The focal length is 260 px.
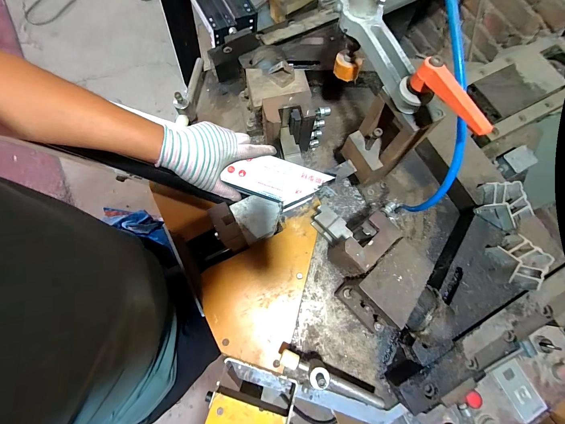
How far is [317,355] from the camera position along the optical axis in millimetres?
443

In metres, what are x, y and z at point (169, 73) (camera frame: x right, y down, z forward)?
(-0.814, -0.996, 1.900)

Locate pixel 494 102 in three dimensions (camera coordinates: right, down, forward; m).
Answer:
(0.410, -0.212, 0.511)

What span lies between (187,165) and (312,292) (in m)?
0.299

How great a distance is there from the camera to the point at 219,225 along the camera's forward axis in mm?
379

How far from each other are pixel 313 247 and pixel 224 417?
30.5cm

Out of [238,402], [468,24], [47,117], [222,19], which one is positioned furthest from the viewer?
[468,24]

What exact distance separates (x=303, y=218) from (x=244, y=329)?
22.2 centimetres

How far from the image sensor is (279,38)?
0.559 m

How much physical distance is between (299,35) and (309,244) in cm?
44.5

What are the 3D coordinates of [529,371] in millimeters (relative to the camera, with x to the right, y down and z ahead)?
(464, 300, 497)

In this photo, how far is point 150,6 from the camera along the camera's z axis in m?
1.983

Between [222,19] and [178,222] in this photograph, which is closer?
[178,222]

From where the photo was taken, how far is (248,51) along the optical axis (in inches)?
21.70

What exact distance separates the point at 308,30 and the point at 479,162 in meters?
0.441

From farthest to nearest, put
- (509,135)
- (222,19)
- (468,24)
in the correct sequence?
(468,24), (222,19), (509,135)

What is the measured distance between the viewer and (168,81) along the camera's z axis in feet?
6.324

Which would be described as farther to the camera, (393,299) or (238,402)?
(238,402)

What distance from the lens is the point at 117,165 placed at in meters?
0.513

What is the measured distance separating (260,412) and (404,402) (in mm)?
223

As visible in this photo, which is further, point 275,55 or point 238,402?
point 275,55

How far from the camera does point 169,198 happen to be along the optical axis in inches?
19.97

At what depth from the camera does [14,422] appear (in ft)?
0.561
